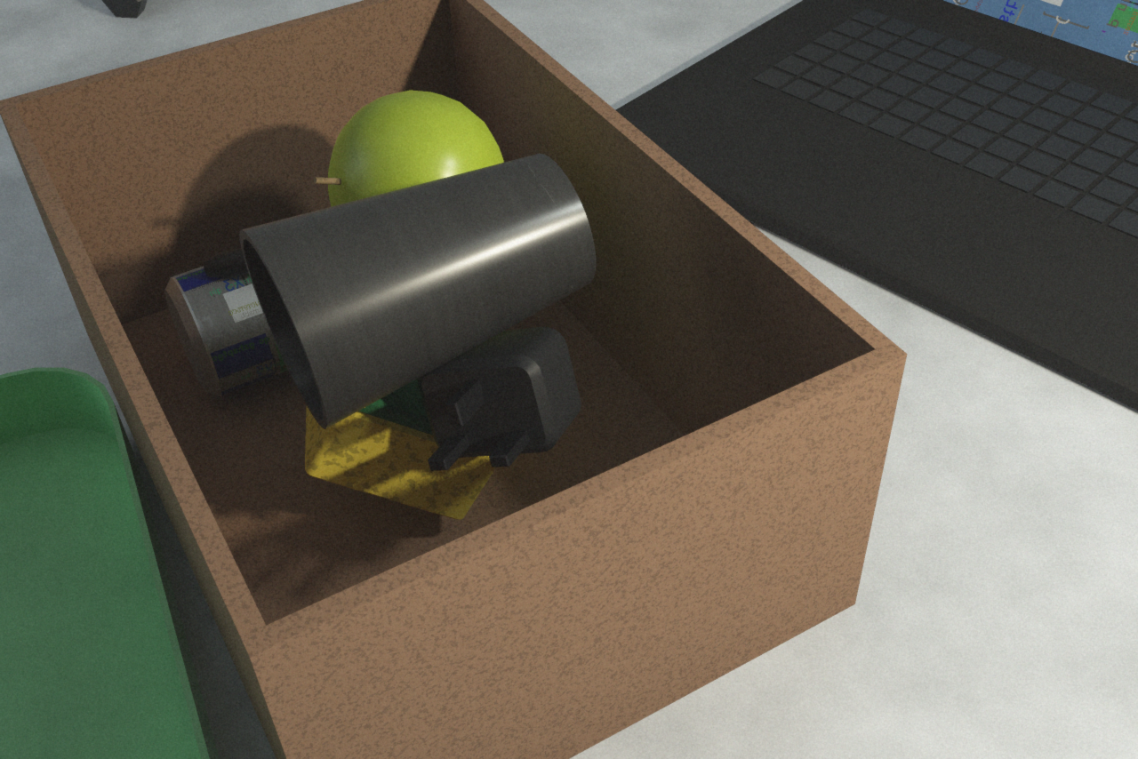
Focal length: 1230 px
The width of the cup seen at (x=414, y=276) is 0.054 m.
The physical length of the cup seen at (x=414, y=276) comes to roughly 0.112 m.
